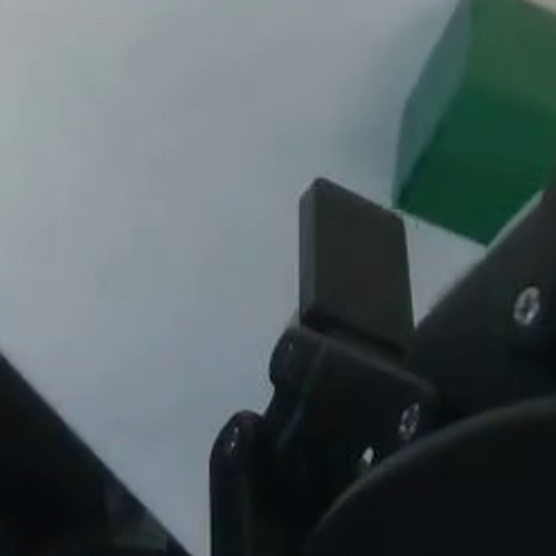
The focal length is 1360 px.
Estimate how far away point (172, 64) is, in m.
0.411
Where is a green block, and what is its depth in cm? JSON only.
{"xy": [500, 113], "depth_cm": 34.3}
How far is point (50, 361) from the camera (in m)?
0.498
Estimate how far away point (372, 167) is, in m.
0.423
